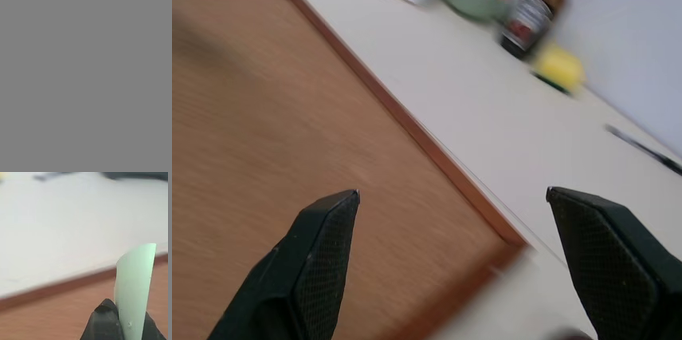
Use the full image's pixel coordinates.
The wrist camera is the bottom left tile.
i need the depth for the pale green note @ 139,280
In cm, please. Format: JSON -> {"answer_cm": 7.7}
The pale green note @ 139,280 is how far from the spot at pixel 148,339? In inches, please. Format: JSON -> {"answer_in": 0.7}
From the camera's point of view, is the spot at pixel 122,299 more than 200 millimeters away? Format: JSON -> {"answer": false}
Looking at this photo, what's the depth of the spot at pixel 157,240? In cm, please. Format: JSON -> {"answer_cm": 46.4}
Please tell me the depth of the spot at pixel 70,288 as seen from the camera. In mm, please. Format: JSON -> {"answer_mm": 303}
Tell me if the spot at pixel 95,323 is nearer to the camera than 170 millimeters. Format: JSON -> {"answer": true}
